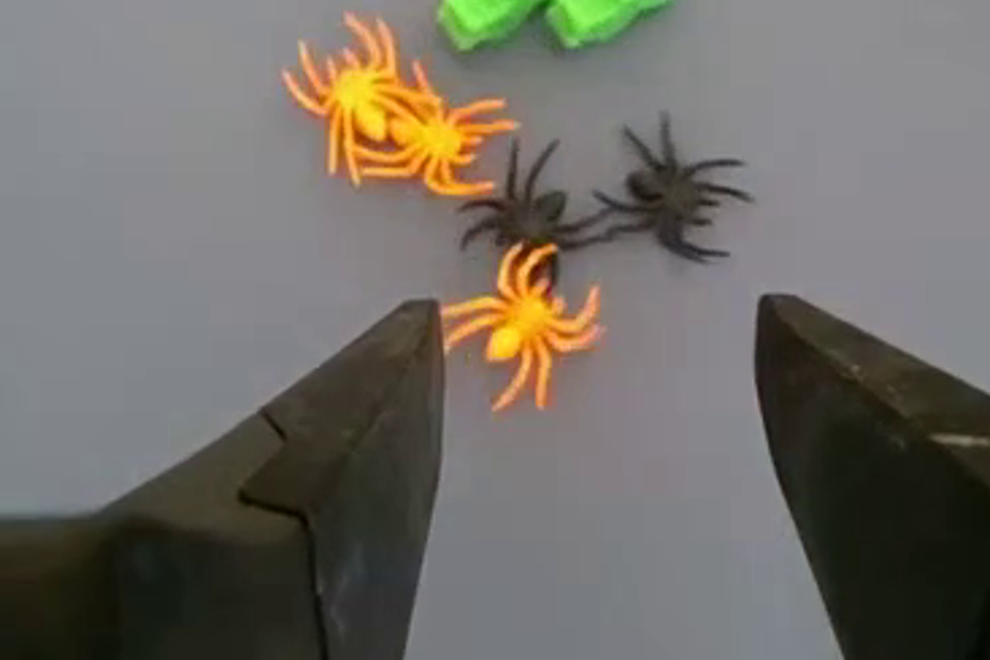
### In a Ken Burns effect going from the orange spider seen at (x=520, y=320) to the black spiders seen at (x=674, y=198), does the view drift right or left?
right

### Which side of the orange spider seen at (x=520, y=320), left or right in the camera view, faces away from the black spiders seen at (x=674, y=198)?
left

